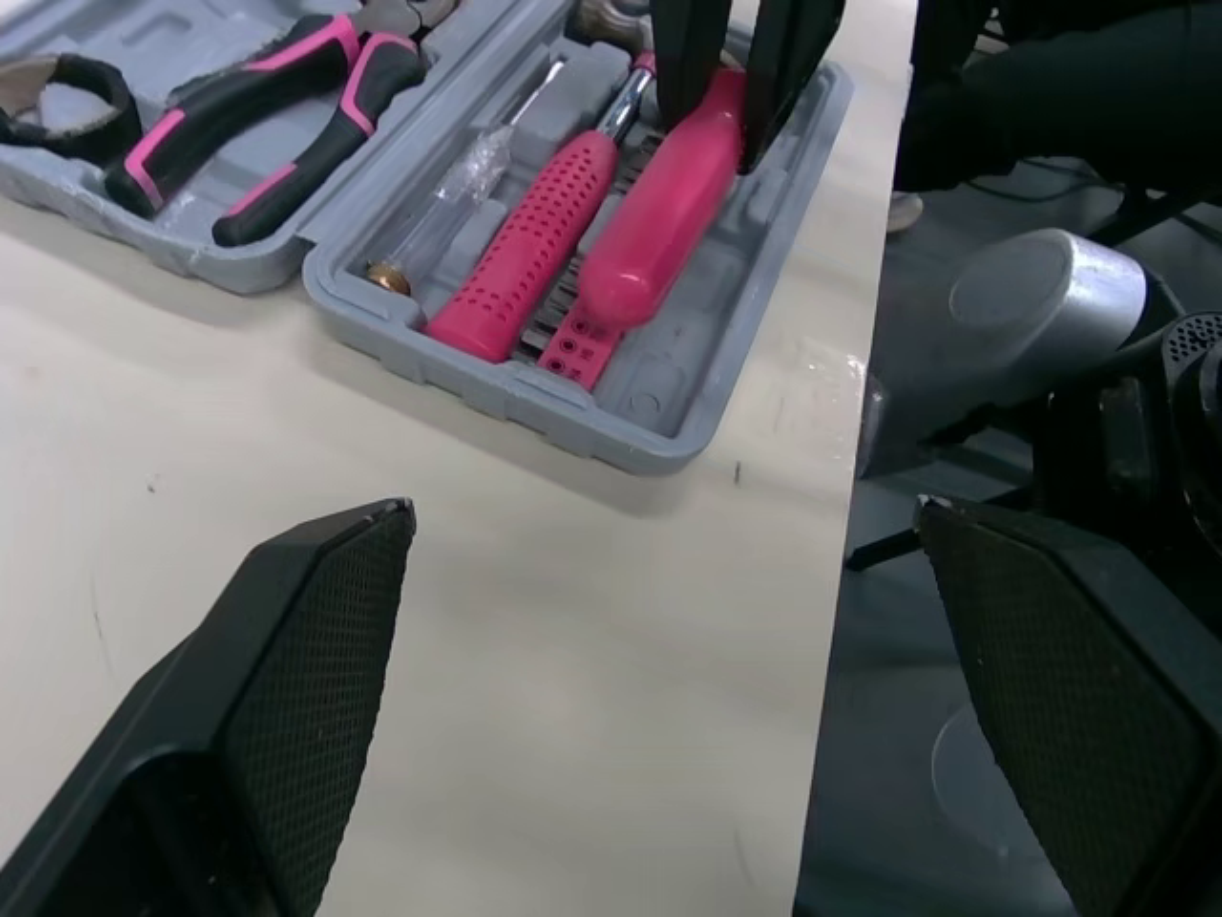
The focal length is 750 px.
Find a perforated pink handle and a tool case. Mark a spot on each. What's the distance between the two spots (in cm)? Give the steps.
Perforated pink handle: at (482, 319), depth ≈ 20.2 cm
Tool case: at (652, 367), depth ≈ 21.9 cm
Gap across the image ≈ 4.8 cm
Depth gap = 21.9 - 20.2 = 1.7 cm
Total distance = √(gap across the image² + depth gap²) = √(4.8² + 1.7²) = 5.1 cm
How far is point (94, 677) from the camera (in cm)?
16.1
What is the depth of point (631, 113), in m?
0.266
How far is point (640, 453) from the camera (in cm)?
19.0
